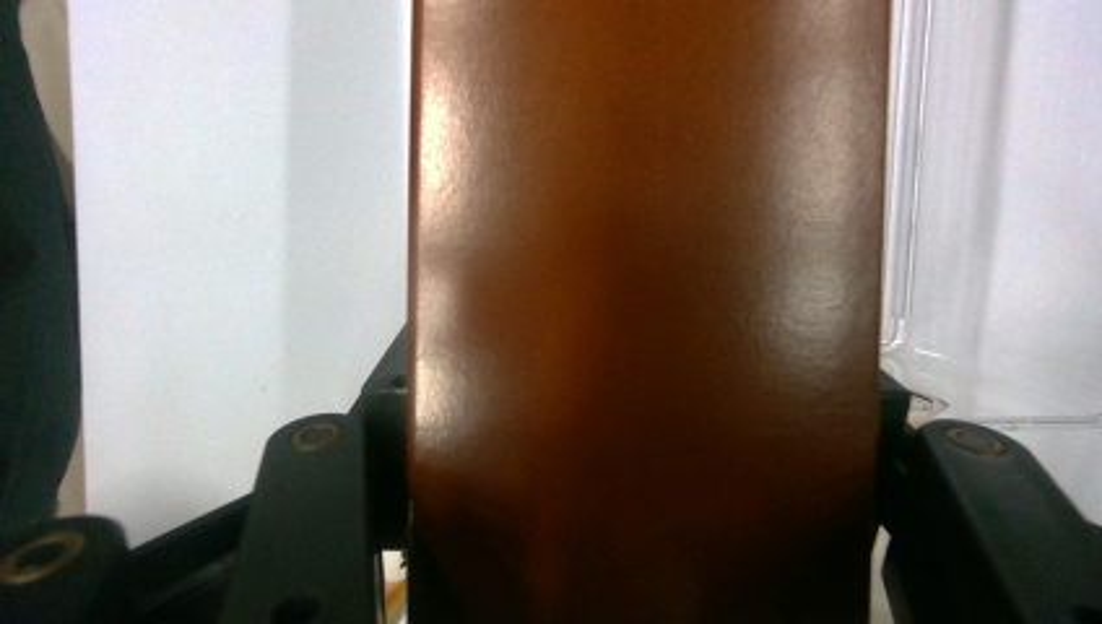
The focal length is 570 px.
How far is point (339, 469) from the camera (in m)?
0.07
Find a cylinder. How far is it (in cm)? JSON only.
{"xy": [643, 313], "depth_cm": 6.8}
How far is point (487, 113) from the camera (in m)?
0.07
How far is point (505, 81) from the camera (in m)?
0.07
